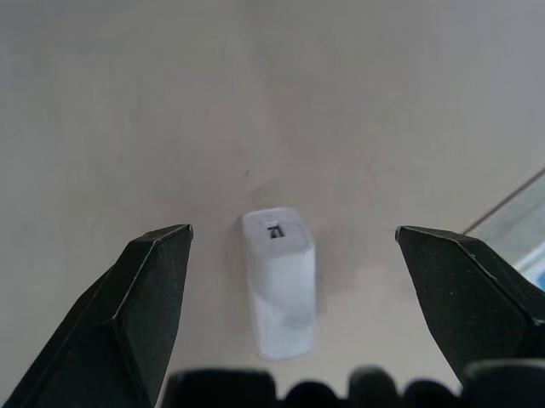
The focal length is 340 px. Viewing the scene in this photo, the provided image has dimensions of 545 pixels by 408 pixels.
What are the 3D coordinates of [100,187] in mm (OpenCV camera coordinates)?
(-61, -6, 123)

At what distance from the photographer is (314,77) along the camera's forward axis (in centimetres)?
12.4

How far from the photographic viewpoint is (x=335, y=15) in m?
0.117

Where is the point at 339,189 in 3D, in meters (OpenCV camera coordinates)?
(0.030, -0.006, 0.144)

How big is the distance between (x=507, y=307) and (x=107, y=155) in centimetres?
12.2

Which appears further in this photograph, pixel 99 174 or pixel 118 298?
pixel 99 174

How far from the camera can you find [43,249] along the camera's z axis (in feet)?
0.417

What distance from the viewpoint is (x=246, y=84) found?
4.71 inches

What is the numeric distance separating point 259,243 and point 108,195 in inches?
2.42

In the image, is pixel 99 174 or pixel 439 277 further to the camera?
pixel 99 174

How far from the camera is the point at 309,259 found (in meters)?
0.104

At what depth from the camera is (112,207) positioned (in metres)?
0.126

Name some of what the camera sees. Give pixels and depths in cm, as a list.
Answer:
- charger (280, 281): 11.5 cm

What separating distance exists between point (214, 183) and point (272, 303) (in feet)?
0.165

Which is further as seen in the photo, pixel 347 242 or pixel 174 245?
pixel 347 242

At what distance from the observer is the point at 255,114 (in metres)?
0.124

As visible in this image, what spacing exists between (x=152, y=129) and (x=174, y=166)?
15 millimetres

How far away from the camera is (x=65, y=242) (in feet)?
0.419
